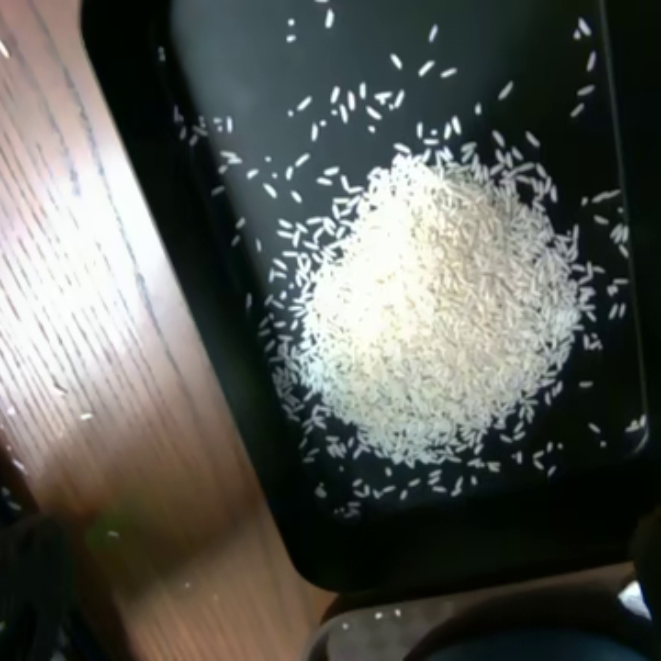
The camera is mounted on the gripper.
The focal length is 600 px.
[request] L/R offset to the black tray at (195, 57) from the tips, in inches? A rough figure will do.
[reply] left by 2
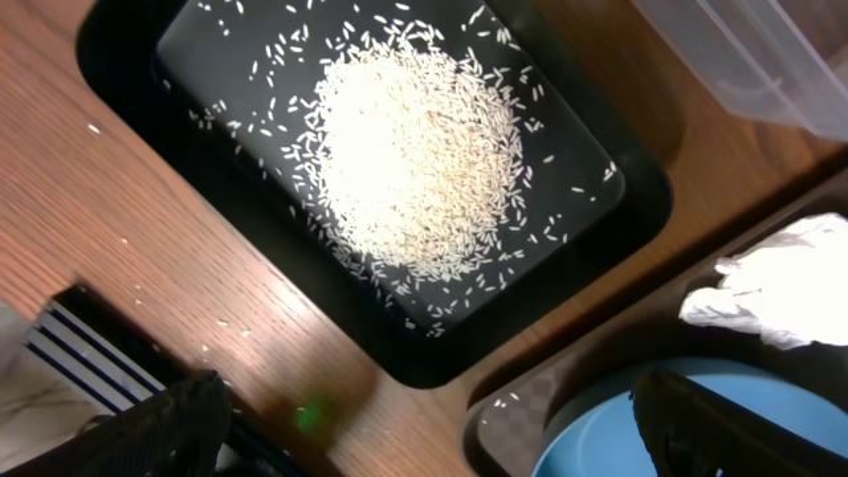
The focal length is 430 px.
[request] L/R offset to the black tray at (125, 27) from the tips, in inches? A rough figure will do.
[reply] left by 6
